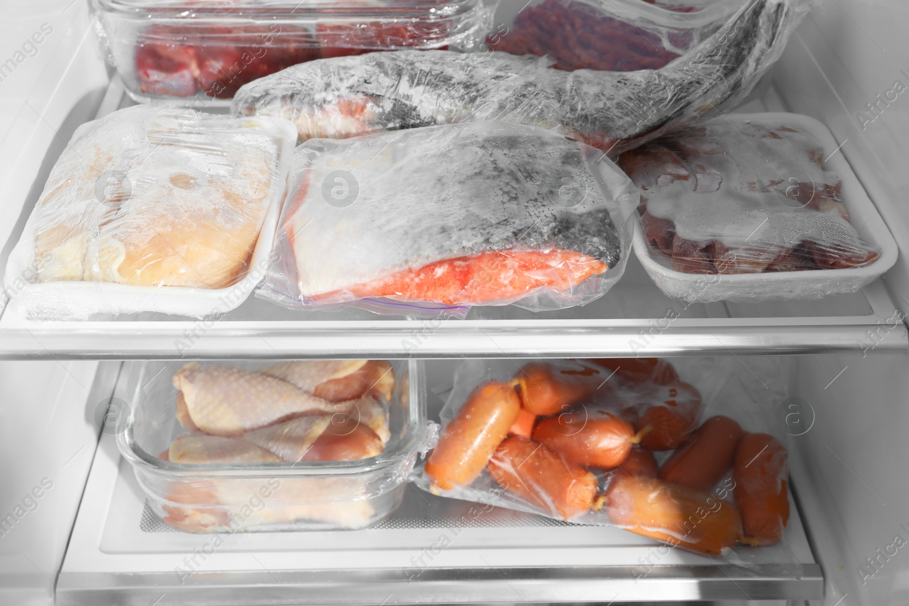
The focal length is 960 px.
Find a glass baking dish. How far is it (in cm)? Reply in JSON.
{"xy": [269, 480], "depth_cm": 64.9}
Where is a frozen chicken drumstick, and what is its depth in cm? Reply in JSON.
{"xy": [241, 400], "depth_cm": 67.0}
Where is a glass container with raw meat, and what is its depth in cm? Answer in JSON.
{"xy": [274, 442], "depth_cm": 65.7}
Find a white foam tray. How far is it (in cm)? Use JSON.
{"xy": [783, 279], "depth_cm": 53.1}
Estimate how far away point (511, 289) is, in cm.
52.7
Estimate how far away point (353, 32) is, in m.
0.641
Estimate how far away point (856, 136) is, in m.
0.586
